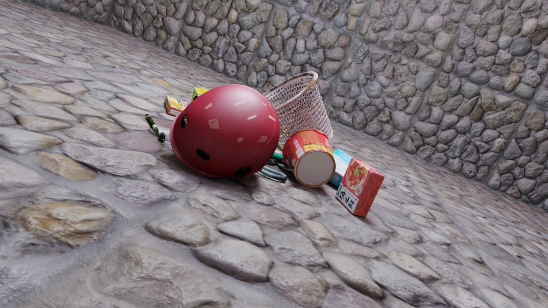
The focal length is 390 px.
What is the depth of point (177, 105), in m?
1.232
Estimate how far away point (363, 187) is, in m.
0.959
